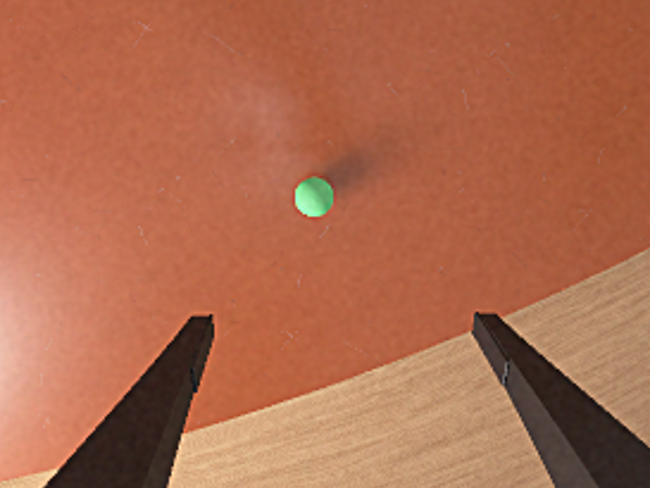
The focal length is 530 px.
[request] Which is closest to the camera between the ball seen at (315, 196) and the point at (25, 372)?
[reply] The ball seen at (315, 196).
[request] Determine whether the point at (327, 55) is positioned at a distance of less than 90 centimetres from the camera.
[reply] Yes.
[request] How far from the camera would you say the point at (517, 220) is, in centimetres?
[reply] ~41.1 centimetres.
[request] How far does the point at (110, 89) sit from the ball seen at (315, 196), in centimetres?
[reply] ~17.6 centimetres.
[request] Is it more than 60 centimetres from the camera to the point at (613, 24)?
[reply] No.
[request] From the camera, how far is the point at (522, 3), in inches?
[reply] ~13.9 inches.
